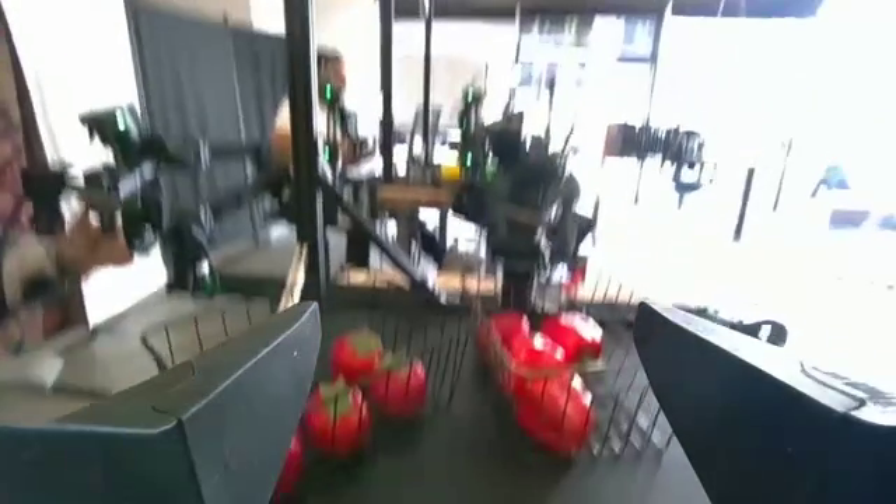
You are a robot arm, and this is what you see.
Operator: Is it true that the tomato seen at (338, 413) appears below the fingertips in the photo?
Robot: yes
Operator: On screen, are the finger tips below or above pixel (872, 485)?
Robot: above
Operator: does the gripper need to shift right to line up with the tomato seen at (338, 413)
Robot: no
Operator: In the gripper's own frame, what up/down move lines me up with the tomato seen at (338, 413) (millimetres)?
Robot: down by 252 millimetres
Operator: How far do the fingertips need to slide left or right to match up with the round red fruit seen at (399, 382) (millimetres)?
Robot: left by 62 millimetres
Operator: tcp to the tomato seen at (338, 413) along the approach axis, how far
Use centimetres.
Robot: around 26.3 centimetres
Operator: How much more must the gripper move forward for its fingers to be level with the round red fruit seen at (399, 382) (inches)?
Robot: around 12.7 inches
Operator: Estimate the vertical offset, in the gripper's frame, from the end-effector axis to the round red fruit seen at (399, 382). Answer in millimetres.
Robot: down by 259 millimetres
